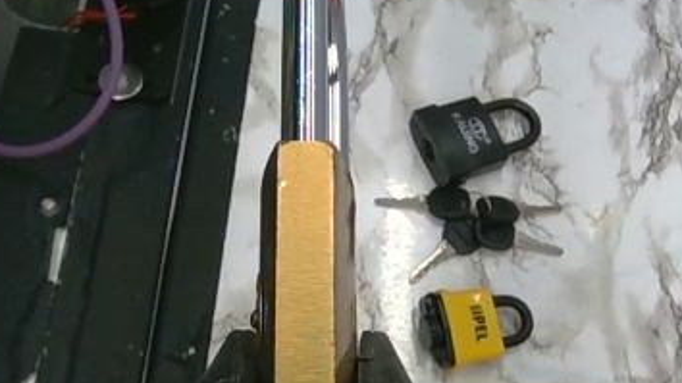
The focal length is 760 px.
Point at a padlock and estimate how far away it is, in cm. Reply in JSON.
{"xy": [455, 137], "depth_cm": 50.3}
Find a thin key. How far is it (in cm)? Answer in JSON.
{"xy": [461, 239], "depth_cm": 50.2}
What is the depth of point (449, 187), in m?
0.512
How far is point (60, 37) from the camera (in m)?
0.529
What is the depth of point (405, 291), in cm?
49.0
